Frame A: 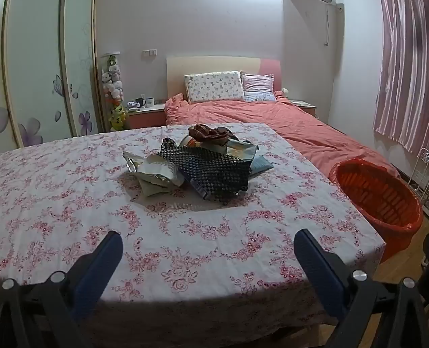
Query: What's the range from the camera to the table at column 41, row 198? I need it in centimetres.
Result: About 31.8 centimeters
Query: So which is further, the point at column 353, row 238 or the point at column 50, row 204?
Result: The point at column 50, row 204
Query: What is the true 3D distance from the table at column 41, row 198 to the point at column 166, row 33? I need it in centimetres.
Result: About 246.1 centimeters
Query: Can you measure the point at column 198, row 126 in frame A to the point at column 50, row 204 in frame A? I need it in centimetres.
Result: About 34.1 centimeters
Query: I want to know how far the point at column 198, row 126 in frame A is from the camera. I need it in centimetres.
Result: About 42.0 centimeters
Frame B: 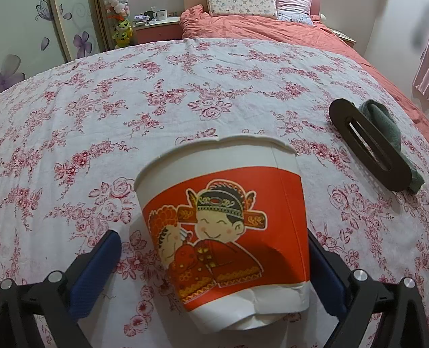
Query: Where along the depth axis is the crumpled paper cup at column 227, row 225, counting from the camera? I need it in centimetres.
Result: About 7.2 centimeters
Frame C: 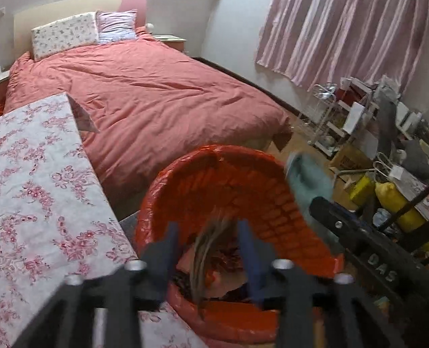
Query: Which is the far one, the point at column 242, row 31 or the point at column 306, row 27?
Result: The point at column 242, row 31
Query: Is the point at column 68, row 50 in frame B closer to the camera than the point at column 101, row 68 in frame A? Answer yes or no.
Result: Yes
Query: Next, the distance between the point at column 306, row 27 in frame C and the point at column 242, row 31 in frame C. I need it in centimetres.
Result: About 91.8 centimeters
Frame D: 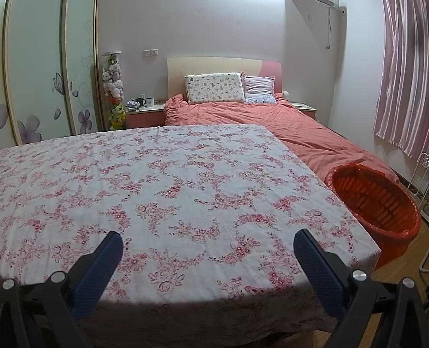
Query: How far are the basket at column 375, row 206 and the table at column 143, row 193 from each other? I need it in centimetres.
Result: About 61.6 centimeters
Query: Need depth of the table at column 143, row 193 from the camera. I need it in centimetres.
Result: About 34.8 centimeters
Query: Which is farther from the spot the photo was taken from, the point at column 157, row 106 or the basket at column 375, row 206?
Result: The point at column 157, row 106
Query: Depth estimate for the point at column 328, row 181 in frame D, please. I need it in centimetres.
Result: About 42.1 centimeters
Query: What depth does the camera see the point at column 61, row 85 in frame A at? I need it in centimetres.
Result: About 129.6 centimeters
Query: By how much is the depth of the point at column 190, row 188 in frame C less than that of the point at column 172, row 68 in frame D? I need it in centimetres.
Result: 188.9 centimeters
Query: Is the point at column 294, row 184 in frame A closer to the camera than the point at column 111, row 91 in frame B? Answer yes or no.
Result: No
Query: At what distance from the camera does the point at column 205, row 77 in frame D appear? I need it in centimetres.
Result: About 223.4 centimeters
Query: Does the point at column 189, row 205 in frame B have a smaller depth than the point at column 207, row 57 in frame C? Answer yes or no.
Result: Yes
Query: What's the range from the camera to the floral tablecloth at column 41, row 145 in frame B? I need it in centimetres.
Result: About 15.9 centimeters
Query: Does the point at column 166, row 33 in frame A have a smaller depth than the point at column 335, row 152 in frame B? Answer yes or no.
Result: No
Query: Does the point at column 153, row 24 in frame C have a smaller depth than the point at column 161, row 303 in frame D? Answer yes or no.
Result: No
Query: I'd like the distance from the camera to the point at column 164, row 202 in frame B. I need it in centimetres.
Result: About 8.1 centimeters
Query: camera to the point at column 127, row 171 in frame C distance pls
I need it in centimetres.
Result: About 59.8 centimeters
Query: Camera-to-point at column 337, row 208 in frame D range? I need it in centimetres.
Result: About 32.3 centimeters
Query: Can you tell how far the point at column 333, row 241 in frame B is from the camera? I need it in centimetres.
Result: About 11.3 centimeters
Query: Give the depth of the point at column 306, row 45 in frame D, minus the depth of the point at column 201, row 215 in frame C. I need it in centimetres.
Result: 202.1 centimeters
